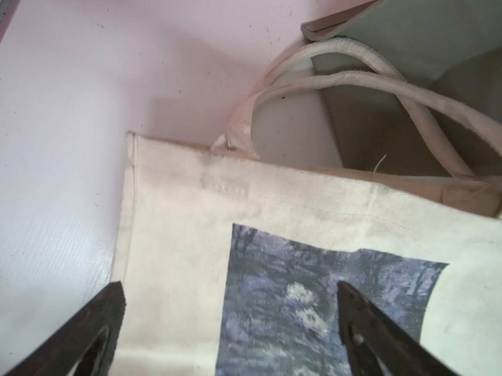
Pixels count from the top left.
For the fingertips to be even with the bag seen at [242, 235], the arm must advance 0.067 m.
Lining my fingers up with the bag seen at [242, 235] takes a sideways move of 0.011 m to the right.
